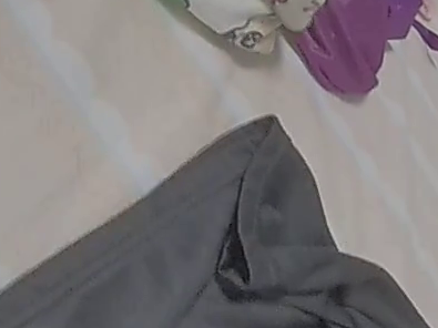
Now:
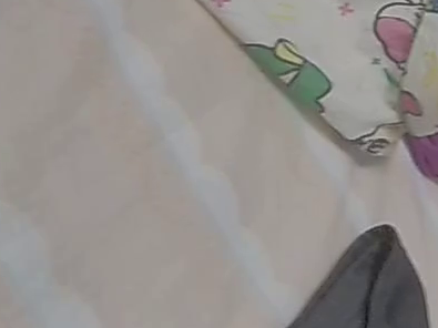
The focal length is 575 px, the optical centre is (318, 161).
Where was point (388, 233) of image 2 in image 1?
[270, 122]
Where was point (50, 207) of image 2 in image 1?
out of view
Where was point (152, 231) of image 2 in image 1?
out of view
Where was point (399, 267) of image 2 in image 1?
[279, 150]
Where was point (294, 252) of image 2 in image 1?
[157, 129]
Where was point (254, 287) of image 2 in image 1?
[107, 153]
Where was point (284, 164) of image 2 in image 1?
[147, 51]
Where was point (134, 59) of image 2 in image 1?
out of view
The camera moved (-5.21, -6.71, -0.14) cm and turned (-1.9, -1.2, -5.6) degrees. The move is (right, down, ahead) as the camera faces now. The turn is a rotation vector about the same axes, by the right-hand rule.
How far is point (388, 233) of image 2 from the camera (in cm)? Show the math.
Same point in image 1: (270, 122)
Lens distortion: small
With the camera's turn undone = (270, 122) rotated by (1.9, 1.2, 5.6) degrees = (287, 99)
Parallax in y = 99 - 233 = -134 px
Pixels from centre = 99 - 161 = -62 px
Depth = (focal length * move down - pixels from centre * move ahead) / parallax = (575 * (-6.71) - (-62) * (-0.14)) / (-134) = (-3858.25 - 8.68) / (-134) = -3866.93 / (-134) = 28.9 cm
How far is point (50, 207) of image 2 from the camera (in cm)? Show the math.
Same point in image 1: out of view, so can't triangulate
Depth ≈ 16.2 cm
